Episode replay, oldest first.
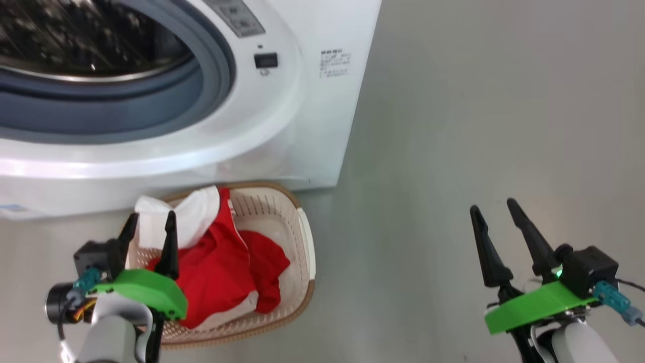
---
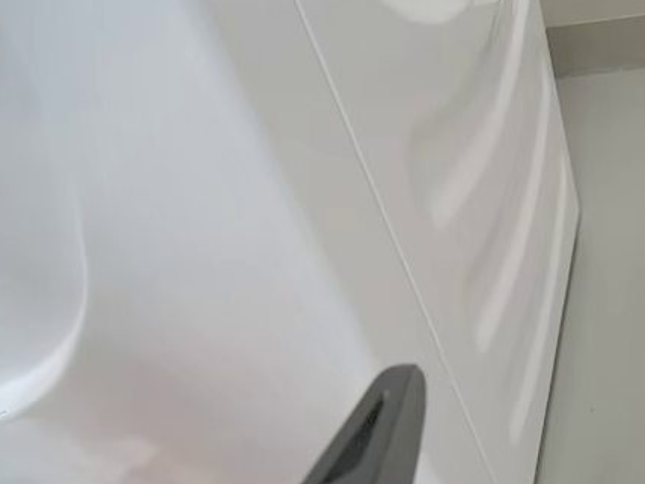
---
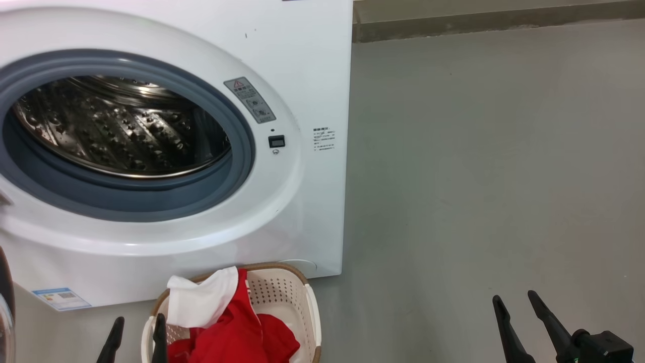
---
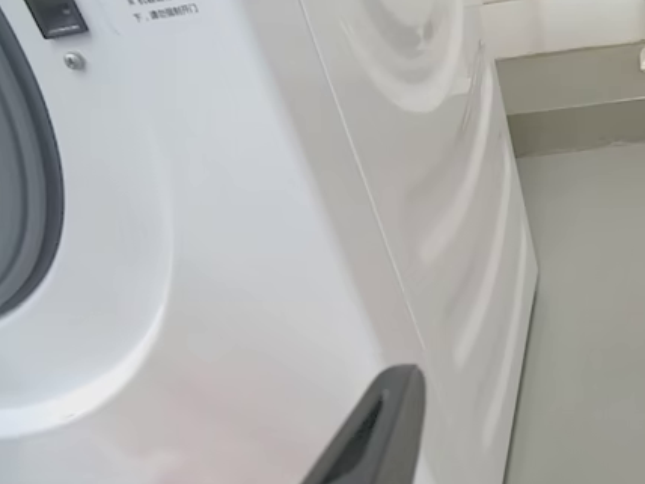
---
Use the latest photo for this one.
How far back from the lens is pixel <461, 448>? Approximately 0.545 meters
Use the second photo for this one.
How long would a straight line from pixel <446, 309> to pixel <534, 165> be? Approximately 0.237 meters
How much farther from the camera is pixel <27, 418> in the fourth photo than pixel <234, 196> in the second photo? 0.296 meters
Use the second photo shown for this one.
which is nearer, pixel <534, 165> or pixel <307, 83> Pixel <307, 83>
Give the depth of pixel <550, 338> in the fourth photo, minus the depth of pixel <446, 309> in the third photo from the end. 0.392 meters
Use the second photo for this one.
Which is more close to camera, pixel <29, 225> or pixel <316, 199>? Pixel <316, 199>
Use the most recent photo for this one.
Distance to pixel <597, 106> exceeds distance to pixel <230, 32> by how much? Approximately 0.710 meters
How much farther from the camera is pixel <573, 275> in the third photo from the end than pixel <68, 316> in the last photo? 0.176 meters
